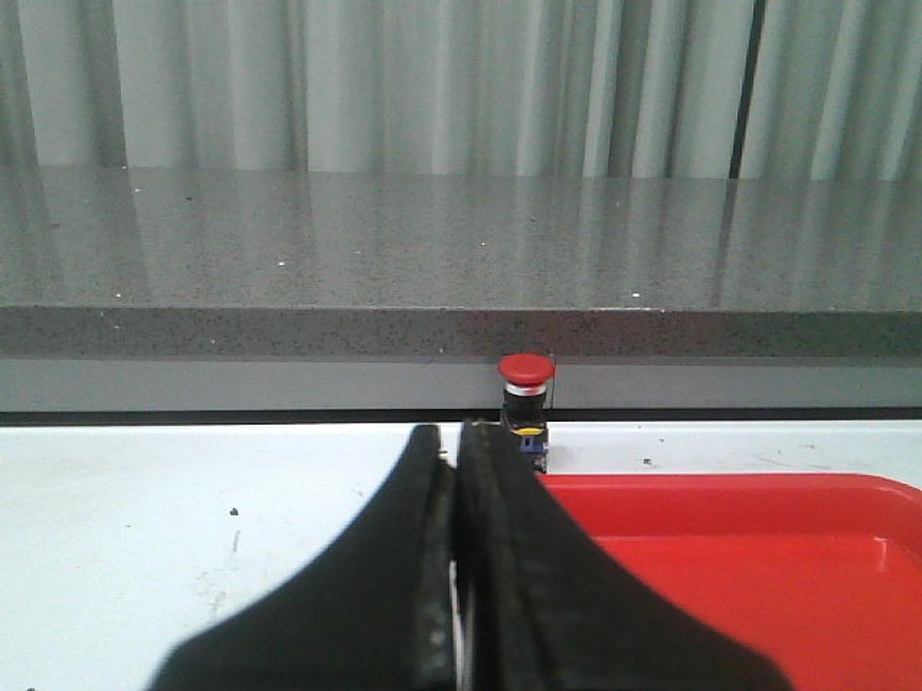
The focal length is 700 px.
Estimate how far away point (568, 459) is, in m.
0.51
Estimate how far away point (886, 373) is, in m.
0.56
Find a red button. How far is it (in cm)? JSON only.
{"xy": [526, 367], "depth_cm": 47.0}
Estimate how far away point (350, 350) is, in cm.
53.1
